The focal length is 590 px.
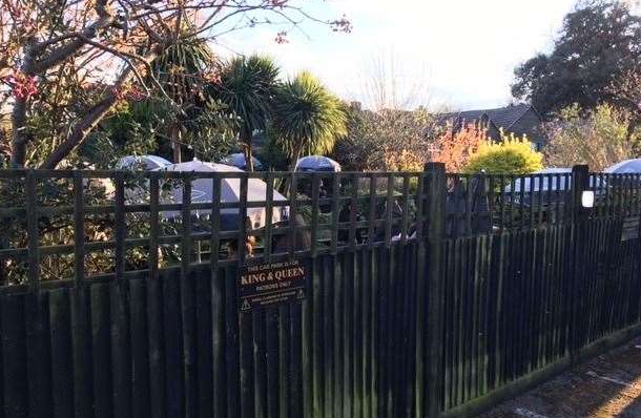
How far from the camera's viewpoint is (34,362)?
2392mm

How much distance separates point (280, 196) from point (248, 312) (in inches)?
50.5

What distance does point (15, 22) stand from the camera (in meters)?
3.37

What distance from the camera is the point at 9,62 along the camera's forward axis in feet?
10.9

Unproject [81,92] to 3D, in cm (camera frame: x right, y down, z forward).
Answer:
(-158, -77, 388)

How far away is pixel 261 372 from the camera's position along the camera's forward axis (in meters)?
3.19

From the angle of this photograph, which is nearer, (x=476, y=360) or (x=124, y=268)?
(x=124, y=268)

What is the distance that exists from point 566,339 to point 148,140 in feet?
14.4

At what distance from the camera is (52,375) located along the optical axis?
2439 mm

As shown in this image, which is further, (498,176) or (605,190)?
(605,190)

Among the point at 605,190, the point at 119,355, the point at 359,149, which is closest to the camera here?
the point at 119,355

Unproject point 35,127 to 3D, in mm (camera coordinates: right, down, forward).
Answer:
(-1645, -470, 3393)

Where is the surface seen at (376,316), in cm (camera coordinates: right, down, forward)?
(37, 70, 383)

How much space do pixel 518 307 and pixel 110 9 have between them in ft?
12.8

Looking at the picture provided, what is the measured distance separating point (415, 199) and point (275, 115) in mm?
14888

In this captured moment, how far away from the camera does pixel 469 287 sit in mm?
4542

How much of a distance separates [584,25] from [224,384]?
3800 centimetres

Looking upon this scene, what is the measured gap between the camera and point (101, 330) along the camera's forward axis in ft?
8.46

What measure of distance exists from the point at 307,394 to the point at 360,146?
1806cm

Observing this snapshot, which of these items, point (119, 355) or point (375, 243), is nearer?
point (119, 355)

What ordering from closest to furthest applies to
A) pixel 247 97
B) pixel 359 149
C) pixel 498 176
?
1. pixel 498 176
2. pixel 247 97
3. pixel 359 149

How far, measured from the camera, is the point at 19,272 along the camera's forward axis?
2.68 meters

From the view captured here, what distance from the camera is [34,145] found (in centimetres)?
358
